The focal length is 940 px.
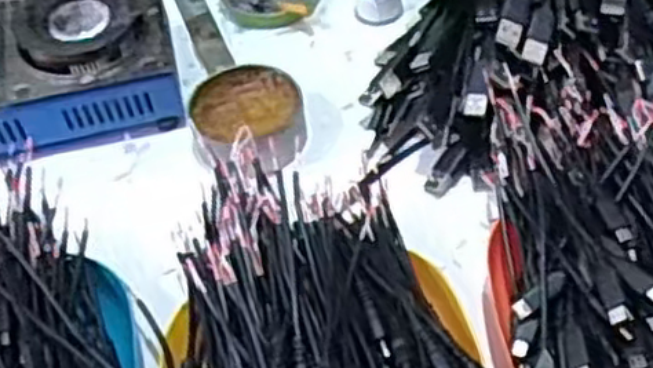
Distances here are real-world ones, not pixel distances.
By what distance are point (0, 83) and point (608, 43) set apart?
33.5 cm

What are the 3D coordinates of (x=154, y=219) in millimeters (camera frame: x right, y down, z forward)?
(-94, 20, 538)

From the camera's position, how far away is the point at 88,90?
1.795 ft

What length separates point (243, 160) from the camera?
0.467 m

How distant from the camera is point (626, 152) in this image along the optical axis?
435mm

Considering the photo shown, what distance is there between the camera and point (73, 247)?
48.0 centimetres

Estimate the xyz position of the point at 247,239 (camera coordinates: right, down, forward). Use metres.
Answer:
(-0.036, 0.025, 0.437)

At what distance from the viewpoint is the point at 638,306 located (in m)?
0.380

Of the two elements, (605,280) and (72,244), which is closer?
(605,280)

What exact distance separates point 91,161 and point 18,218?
0.272 ft

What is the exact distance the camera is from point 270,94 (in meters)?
0.558

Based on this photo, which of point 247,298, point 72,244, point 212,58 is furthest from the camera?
point 212,58

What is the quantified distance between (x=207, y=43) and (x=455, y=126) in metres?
0.180

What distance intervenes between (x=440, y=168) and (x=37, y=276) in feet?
0.699

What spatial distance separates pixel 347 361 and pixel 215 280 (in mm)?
72

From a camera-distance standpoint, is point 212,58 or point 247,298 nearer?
point 247,298

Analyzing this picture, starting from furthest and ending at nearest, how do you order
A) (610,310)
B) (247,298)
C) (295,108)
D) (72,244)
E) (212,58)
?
(212,58)
(295,108)
(72,244)
(247,298)
(610,310)

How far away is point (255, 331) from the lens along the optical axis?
40.9cm

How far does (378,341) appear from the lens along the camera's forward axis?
0.406m

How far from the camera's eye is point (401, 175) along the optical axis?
528mm

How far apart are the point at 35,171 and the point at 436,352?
23.2cm

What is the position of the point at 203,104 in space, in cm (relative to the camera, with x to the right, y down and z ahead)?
(-7.1, -4.6, 56.0)

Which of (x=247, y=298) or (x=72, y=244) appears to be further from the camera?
(x=72, y=244)
